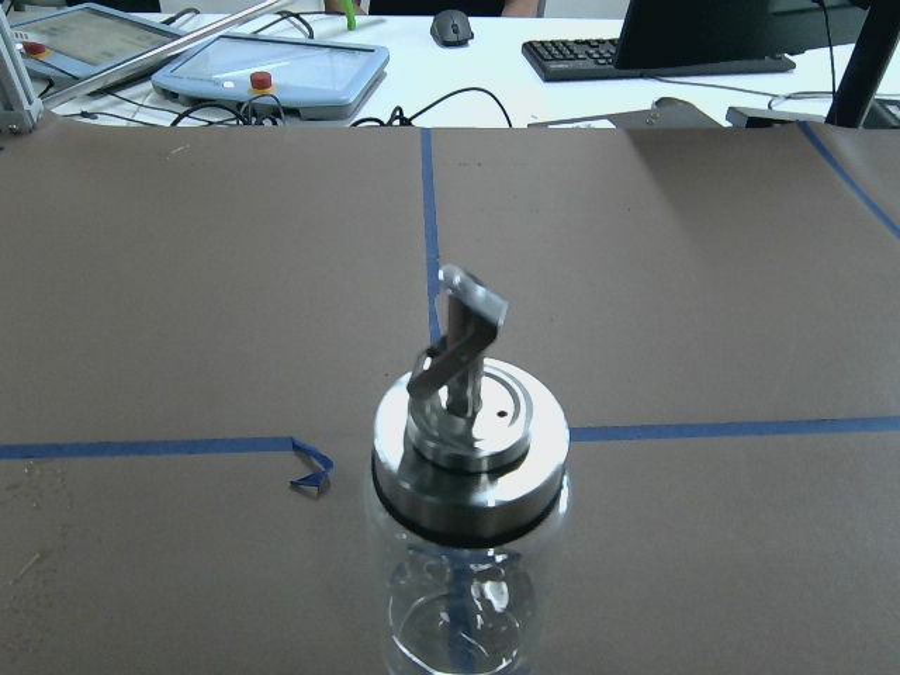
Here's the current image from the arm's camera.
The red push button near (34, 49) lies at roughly 94.1 centimetres from the camera.
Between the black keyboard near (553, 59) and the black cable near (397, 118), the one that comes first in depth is the black cable.
